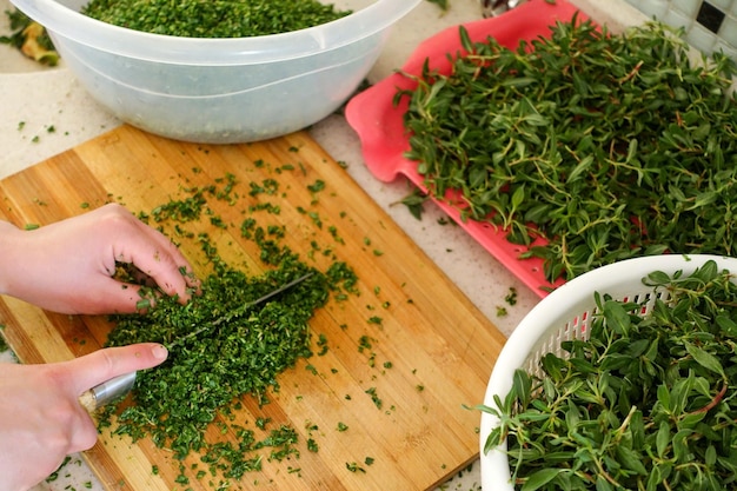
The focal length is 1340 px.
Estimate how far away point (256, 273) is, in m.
1.098
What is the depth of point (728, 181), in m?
1.027
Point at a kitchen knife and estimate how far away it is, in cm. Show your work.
Position in the image: (128, 379)
Opposite edges: (84, 405), (312, 273)
Apparent span = sqrt((312 - 84)^2 + (405 - 273)^2) = 263 px
Real span: about 19.0 cm
Depth = focal length * real span / apparent span = 1340 * 19.0 / 263 = 96.8 cm
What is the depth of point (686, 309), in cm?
89.7
